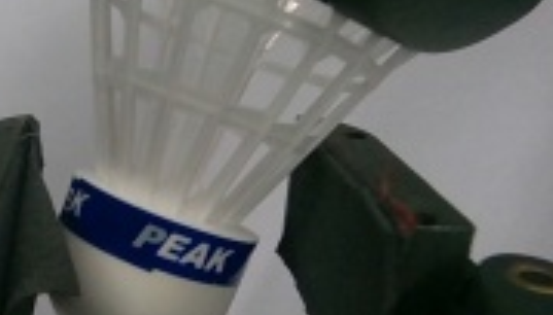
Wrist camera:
**Question:** Depth comparison between the shuttlecock @ <205, 75> and the spot at pixel <418, 112>: which is farther?
**Answer:** the spot at pixel <418, 112>

**Question:** The spot at pixel <529, 152> closer than the spot at pixel <20, 152>? (yes/no)
**Answer:** no

**Question:** What distance separates the shuttlecock @ <205, 75> from the spot at pixel <418, 112>? Answer in millimeters.
**Answer:** 156 millimetres

**Question:** Could you check if the spot at pixel <270, 75> is closer to the camera than 50 millimetres? (yes/no)
**Answer:** no

